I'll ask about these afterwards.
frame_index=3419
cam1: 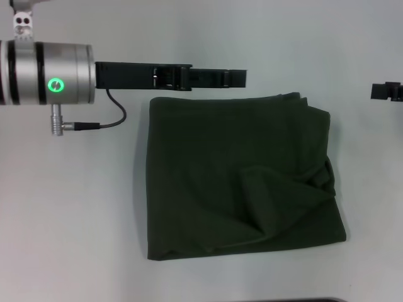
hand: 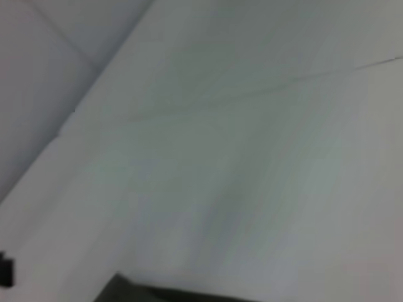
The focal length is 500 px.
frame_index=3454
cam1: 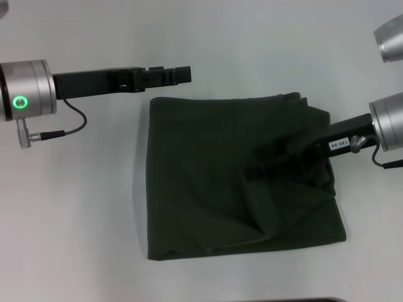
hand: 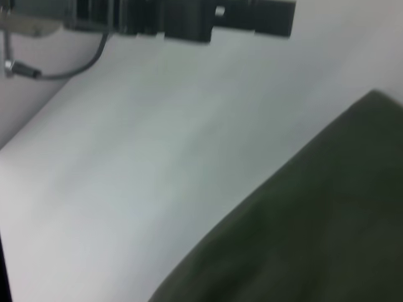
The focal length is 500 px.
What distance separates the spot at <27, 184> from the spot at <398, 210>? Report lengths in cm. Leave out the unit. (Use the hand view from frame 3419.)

69.1

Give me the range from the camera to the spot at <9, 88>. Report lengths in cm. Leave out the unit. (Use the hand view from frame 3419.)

96.2

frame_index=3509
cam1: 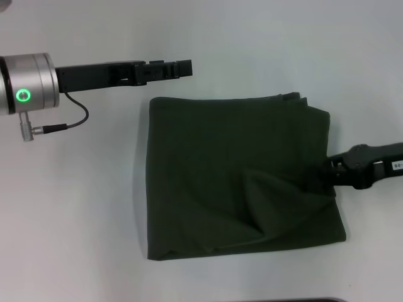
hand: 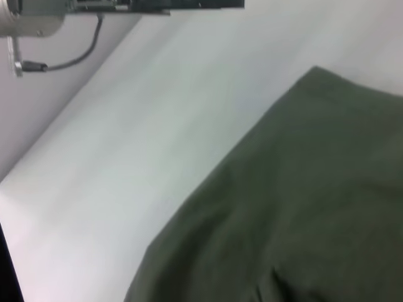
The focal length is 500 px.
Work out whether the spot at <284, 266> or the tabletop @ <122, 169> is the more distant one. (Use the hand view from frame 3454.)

tabletop @ <122, 169>

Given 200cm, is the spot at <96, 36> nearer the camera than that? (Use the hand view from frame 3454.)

yes

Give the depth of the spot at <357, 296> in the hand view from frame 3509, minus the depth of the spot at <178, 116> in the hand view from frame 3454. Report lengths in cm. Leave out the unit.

-24.5

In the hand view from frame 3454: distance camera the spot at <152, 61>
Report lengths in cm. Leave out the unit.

61.1

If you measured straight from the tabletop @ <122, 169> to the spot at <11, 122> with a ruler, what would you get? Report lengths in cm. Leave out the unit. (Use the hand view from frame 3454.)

33.6

